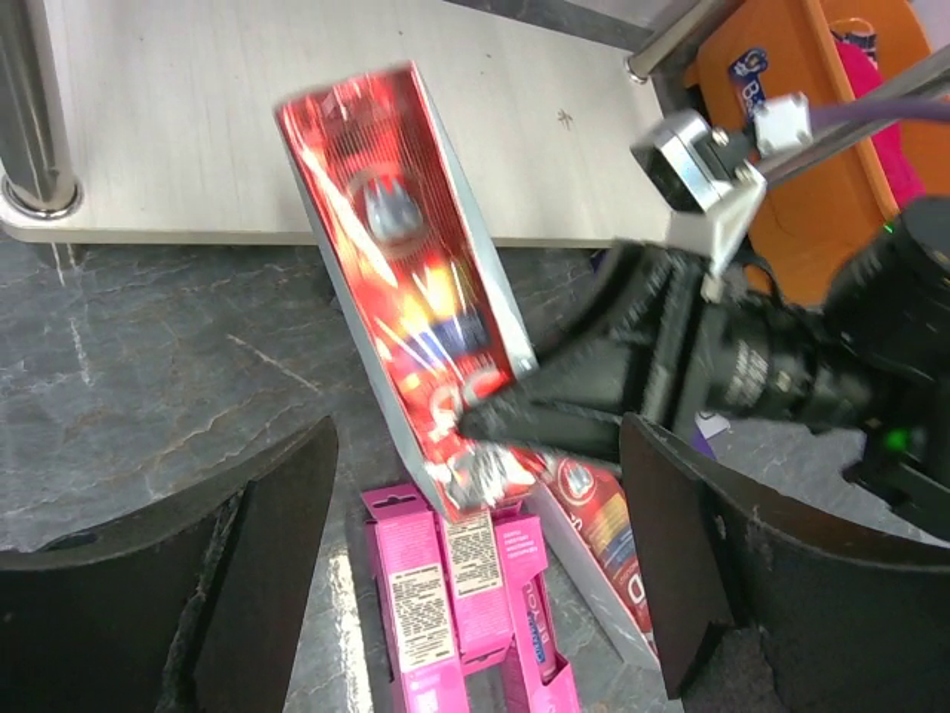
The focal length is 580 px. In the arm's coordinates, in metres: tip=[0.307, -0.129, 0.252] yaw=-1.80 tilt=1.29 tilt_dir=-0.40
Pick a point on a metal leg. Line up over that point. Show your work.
Metal leg: pixel (40, 184)
Where the gripper would land: (283, 517)
Gap right in the image: about -0.137 m
Gap up in the image: about 0.127 m
Image right, in the arm's axes = (cos(yaw), sin(yaw)) = (cos(-1.80), sin(-1.80)) = (-0.227, -0.974)
Image up, in the arm's axes = (-sin(yaw), cos(yaw)) = (0.974, -0.227)
Move = gap right * image right + gap up * image up = -0.137 * (-0.227, -0.974) + 0.127 * (0.974, -0.227) = (0.155, 0.105) m
Target = tip + move = (0.307, -0.129) + (0.155, 0.105) = (0.462, -0.024) m
Length of the move = sqrt(0.155^2 + 0.105^2) = 0.187 m
Lined up before moving (within 0.02 m)? 0.187 >= 0.02, so no
